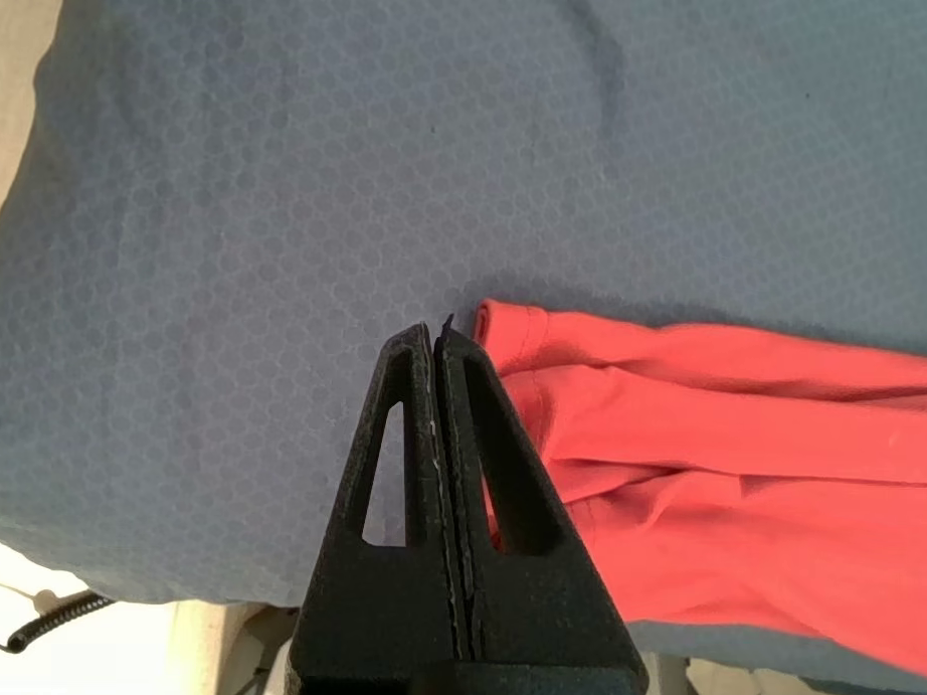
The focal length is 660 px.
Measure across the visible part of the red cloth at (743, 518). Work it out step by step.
Real size ~ 12.6 cm
Edge pixels: (727, 624), (772, 333)
Apparent size = sqrt((772 - 727)**2 + (624 - 333)**2) = 294 px
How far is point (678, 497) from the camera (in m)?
0.250
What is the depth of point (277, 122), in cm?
21.6
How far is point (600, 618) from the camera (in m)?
0.076
